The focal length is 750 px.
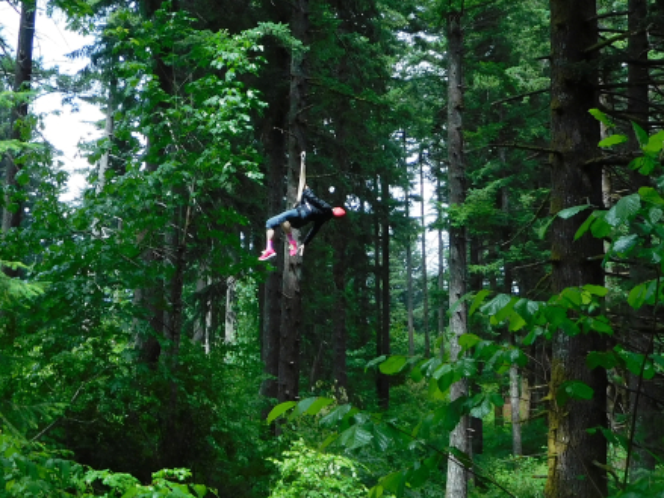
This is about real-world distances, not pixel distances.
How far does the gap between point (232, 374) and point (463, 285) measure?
14.3 feet

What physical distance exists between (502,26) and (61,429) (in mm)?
16420

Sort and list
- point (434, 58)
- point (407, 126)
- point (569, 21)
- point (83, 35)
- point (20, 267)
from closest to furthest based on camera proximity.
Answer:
1. point (569, 21)
2. point (20, 267)
3. point (83, 35)
4. point (407, 126)
5. point (434, 58)

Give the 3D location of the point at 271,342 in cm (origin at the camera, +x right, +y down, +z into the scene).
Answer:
(-136, 198, 1646)

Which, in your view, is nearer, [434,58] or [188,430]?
[188,430]

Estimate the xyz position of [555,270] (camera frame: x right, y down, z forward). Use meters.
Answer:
(1.55, 0.12, 5.68)

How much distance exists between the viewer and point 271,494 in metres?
8.43

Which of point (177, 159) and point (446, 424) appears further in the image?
point (177, 159)

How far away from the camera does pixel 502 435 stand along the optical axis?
1141 inches

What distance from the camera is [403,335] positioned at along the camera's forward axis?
49.9 m

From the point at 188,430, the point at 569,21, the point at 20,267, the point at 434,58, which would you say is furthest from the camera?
the point at 434,58

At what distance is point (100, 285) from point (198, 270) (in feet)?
11.6

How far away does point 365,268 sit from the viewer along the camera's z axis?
31.5 m

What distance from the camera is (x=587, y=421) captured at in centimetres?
549

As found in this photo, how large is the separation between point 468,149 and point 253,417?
4713mm

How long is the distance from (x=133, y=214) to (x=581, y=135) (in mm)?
4971

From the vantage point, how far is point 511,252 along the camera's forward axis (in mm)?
18469

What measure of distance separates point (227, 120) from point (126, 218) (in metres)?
1.66

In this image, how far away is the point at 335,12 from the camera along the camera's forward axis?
17.4 meters

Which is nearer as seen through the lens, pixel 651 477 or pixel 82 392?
pixel 651 477

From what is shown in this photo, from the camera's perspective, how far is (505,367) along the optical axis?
109 inches

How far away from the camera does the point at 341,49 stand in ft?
53.0

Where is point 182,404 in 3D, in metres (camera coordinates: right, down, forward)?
(-1.84, 1.88, 9.22)
